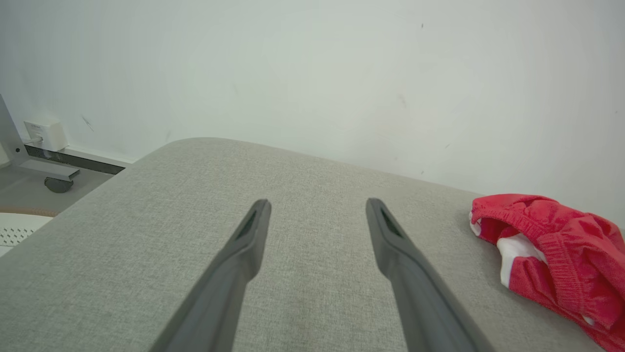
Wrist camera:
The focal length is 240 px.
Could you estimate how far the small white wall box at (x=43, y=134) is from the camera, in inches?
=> Approx. 26.6 inches
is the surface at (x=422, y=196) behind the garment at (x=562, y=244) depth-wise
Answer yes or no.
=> Yes
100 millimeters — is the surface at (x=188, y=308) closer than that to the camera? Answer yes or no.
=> Yes
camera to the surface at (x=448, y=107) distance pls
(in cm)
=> Approx. 58.3 centimeters
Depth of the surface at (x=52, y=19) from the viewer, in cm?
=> Approx. 55.3 centimeters
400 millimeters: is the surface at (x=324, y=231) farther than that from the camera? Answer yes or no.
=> No
